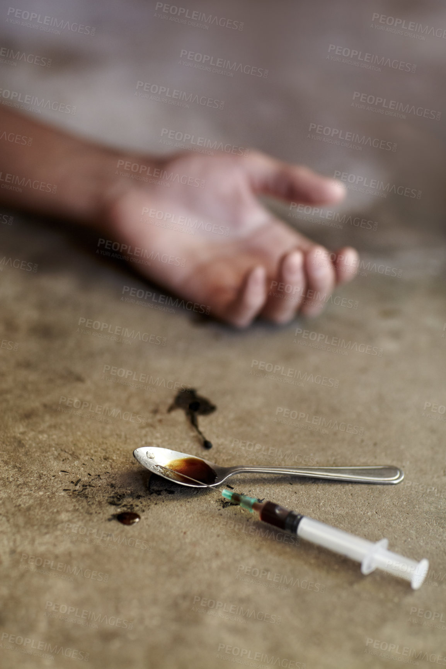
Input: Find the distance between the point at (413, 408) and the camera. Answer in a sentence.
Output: The camera depth at the point at (413, 408) is 0.402 meters.
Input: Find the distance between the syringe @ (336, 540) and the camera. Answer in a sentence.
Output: The camera depth at the syringe @ (336, 540) is 0.298 meters.
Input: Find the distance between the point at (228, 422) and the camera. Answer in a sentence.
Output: The camera depth at the point at (228, 422) is 0.380 meters.
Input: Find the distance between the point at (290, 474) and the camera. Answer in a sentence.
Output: The camera depth at the point at (290, 474) is 0.339 meters.
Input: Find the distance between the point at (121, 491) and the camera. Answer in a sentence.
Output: The camera depth at the point at (121, 491) is 0.327 meters.
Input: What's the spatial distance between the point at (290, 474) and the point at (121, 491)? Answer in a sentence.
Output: Between the point at (290, 474) and the point at (121, 491), the distance is 0.090 meters.
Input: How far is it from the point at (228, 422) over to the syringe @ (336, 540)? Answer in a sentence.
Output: Between the point at (228, 422) and the syringe @ (336, 540), the distance is 0.106 meters.
